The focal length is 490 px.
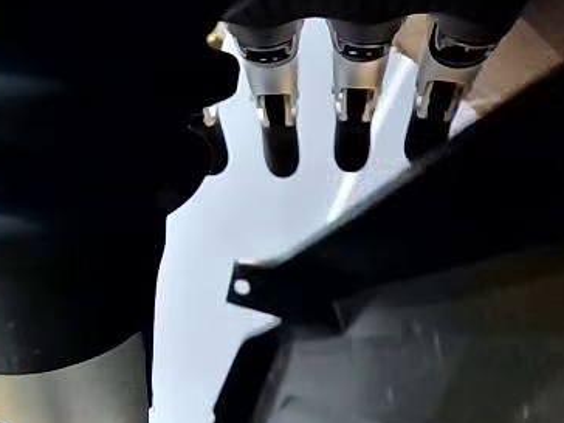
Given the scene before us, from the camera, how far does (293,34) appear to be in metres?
0.119

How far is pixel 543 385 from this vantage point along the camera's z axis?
0.351 ft

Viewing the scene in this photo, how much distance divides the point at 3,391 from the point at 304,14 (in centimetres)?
7.3

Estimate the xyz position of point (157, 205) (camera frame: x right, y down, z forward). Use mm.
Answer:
(-16, -1, 65)

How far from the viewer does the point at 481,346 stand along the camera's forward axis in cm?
12.6

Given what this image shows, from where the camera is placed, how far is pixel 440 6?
0.078 meters

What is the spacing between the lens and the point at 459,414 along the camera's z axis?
123mm

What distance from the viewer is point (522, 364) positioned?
11.4 cm

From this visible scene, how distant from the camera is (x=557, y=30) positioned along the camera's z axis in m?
0.113

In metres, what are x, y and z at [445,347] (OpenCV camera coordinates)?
(0.048, 0.040, 0.137)

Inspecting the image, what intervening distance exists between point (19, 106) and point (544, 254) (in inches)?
4.69

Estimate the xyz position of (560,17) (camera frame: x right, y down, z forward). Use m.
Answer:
(0.063, -0.044, 0.110)

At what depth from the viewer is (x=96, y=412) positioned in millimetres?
77

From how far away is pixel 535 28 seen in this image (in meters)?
0.118

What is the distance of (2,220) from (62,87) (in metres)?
0.016
